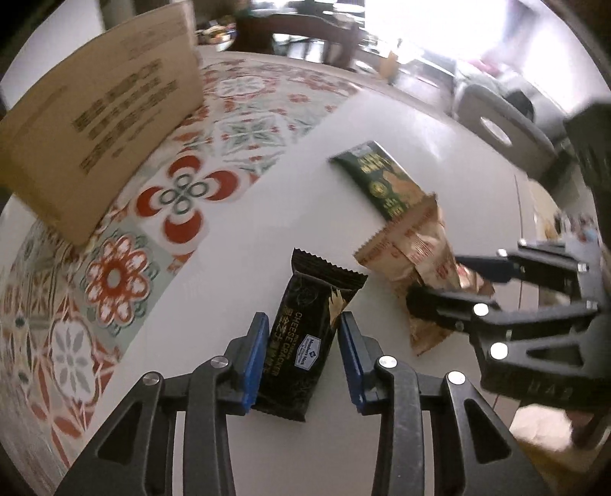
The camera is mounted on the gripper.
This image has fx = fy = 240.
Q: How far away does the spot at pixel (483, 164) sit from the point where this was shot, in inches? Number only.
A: 8.6
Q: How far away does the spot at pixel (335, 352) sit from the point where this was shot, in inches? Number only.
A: 5.1
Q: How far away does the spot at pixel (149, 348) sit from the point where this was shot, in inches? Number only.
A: 4.8
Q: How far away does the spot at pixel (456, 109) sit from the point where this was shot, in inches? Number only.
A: 42.6
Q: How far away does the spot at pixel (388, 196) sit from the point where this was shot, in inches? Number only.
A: 6.5
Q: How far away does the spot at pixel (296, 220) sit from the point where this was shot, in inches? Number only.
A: 6.5
